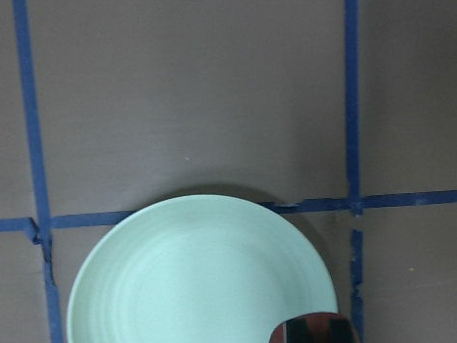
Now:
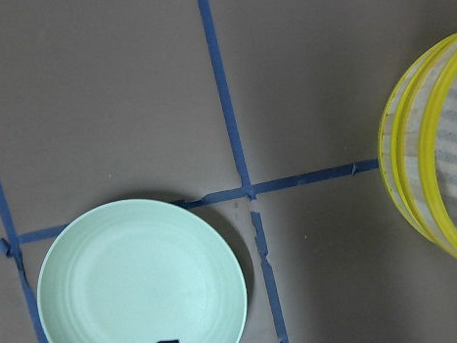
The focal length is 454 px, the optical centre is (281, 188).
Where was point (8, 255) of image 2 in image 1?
[34, 241]
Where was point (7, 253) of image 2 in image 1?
[34, 238]
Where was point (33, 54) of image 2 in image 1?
out of view
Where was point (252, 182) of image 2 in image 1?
[362, 194]
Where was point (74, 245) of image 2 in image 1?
[128, 241]
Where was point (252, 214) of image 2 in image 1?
[353, 232]
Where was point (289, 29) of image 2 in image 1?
[440, 13]
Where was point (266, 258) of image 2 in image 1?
[358, 288]
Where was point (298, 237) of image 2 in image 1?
[405, 269]
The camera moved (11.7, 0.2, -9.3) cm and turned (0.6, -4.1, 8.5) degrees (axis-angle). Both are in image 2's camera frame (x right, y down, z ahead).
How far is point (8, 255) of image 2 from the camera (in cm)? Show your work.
Same point in image 1: (34, 241)
Lens distortion: small
Without the rotation = (34, 241) rotated by (-0.6, 4.1, -8.5) degrees = (85, 276)
Shift in x = 85 - 8 = 77 px
Pixels from centre = 85 - 281 = -196 px
Depth = (focal length · move right - pixels from centre · move ahead) / shift = (454 · 11.7 - (-196) · (-9.3)) / 77 = (5311.8 - 1822.8) / 77 = 3489 / 77 = 45.3 cm
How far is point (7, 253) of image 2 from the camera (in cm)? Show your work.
Same point in image 1: (34, 238)
Lens distortion: small
Without the rotation = (34, 238) rotated by (-0.6, 4.1, -8.5) degrees = (84, 273)
Shift in x = 84 - 7 = 77 px
Pixels from centre = 84 - 281 = -197 px
Depth = (focal length · move right - pixels from centre · move ahead) / shift = (454 · 11.7 - (-197) · (-9.3)) / 77 = (5311.8 - 1832.1) / 77 = 3479.7 / 77 = 45.2 cm
